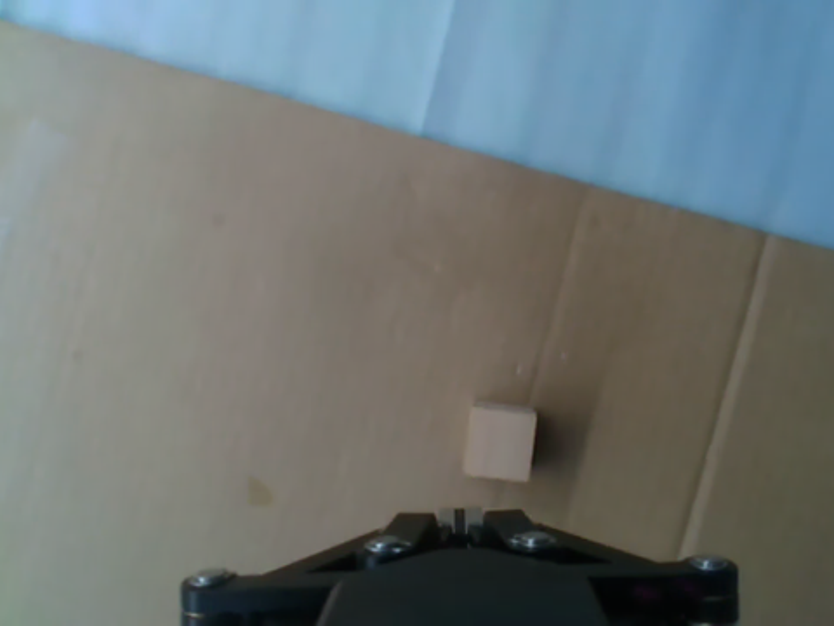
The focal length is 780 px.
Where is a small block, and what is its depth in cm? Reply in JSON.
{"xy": [501, 425], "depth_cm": 34.8}
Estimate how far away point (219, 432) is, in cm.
37.8
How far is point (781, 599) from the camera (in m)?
0.368
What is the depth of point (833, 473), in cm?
36.8
